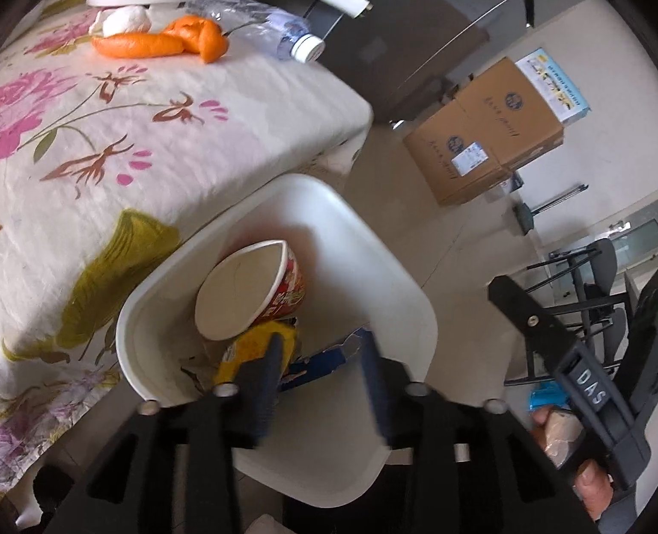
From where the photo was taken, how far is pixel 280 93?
17.9 centimetres

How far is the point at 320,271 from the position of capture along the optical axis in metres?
0.305

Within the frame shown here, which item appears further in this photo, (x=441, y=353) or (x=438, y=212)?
(x=438, y=212)

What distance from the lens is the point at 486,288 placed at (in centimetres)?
96.4

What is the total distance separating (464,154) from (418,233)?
0.370 meters

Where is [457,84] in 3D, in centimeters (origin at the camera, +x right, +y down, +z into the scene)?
(53.7, -76.7, 80.7)

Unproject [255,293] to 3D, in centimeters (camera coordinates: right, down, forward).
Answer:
(-6.5, 2.3, 22.8)

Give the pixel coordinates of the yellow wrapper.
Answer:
(251, 347)

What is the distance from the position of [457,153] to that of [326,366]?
89.8 cm

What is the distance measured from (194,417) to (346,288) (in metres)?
0.248

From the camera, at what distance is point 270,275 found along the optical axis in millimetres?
225

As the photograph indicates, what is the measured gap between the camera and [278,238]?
289 mm

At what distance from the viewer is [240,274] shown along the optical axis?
0.761 feet

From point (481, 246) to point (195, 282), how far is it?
1.191m

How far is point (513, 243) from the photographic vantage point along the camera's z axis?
4.912 ft

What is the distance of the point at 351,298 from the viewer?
0.309 meters

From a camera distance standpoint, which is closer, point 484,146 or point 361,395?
point 361,395

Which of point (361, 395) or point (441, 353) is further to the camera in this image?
point (441, 353)

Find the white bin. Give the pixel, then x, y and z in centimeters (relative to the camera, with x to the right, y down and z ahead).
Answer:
(413,301), at (8.7, 3.5, 26.1)
